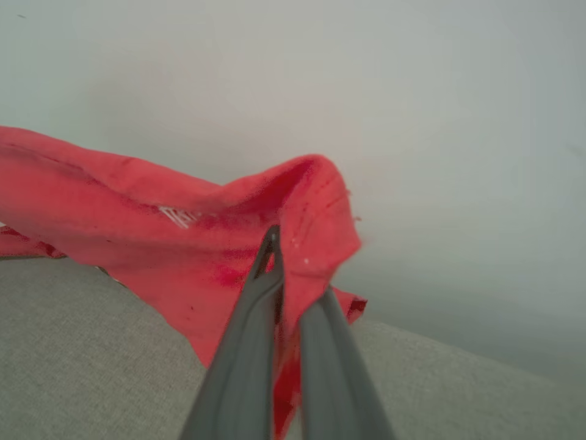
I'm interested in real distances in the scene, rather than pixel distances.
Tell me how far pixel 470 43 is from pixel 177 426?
0.325 metres

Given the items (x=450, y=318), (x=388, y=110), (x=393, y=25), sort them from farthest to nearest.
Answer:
(x=450, y=318) → (x=388, y=110) → (x=393, y=25)

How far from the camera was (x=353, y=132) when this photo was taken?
283 mm

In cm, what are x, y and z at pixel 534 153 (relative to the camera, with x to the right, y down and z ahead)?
(19.8, -5.5, 24.5)

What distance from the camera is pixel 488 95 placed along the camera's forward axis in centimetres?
23.1

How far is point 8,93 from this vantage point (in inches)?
15.98

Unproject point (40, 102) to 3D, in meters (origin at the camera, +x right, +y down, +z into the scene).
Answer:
(-0.357, -0.166, 0.395)

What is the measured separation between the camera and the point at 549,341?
0.362 m

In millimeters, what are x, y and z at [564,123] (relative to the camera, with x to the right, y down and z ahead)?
(208, -73, 225)

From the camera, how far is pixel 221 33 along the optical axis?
0.263 meters

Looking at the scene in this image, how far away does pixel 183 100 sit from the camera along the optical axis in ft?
1.048

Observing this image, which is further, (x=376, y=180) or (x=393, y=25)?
(x=376, y=180)

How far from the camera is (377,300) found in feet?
1.370

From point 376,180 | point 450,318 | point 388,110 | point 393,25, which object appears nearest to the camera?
point 393,25

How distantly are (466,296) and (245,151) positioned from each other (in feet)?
1.027

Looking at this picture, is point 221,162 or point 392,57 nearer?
point 392,57

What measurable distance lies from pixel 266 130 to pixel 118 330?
0.743 feet

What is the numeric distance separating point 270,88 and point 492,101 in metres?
0.186

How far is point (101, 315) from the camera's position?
0.235 meters

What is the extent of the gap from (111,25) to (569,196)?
18.26 inches

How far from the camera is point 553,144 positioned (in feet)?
0.775

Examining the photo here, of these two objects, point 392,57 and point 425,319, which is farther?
point 425,319
